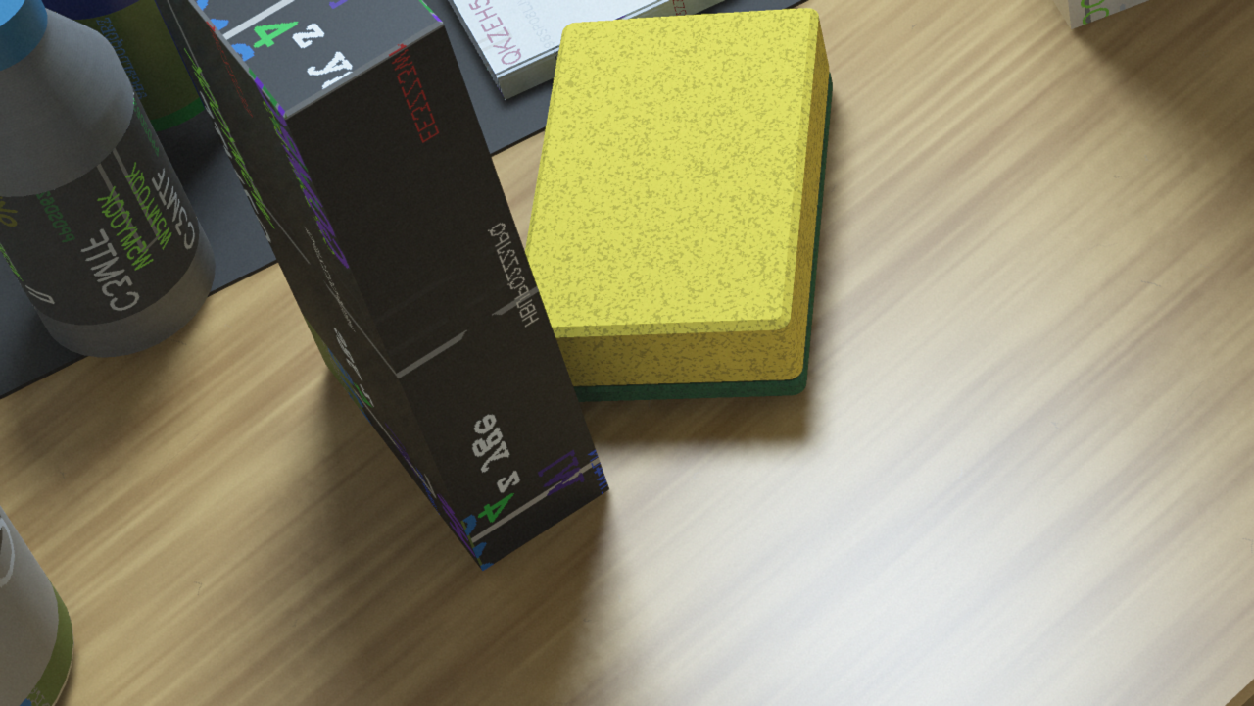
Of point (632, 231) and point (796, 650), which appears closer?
point (796, 650)

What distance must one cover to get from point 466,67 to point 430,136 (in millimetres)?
223

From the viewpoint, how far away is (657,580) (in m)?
0.702

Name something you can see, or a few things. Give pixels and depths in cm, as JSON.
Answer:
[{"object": "box", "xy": [399, 249], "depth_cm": 62.3}]

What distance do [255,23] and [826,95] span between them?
225 millimetres

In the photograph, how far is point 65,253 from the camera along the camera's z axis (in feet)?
2.452

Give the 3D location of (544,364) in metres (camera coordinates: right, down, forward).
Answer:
(-0.020, 0.003, 0.675)

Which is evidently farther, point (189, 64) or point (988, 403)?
point (988, 403)

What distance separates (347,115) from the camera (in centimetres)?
58.9

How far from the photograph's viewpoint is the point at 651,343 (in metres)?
0.715

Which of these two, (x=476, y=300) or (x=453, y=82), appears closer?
(x=453, y=82)

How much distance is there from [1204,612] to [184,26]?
27.7 cm

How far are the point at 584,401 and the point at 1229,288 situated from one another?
0.171 m

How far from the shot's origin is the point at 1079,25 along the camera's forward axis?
78.7 cm

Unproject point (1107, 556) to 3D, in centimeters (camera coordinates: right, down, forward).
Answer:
(11.7, 5.0, 68.0)

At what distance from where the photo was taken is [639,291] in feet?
2.357

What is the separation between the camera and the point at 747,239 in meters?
0.722

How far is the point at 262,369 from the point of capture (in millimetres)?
771
